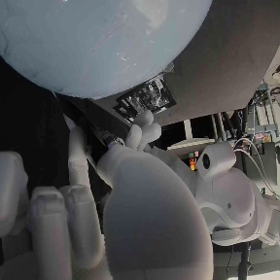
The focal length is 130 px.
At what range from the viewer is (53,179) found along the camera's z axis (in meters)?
0.534

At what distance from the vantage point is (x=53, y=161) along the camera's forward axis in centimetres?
55.3

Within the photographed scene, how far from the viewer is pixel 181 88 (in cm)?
45.0

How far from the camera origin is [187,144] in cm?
163.3

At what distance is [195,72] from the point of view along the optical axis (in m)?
0.384

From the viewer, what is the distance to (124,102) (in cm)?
46.5

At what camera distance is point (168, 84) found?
428mm

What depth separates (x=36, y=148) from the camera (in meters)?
0.468
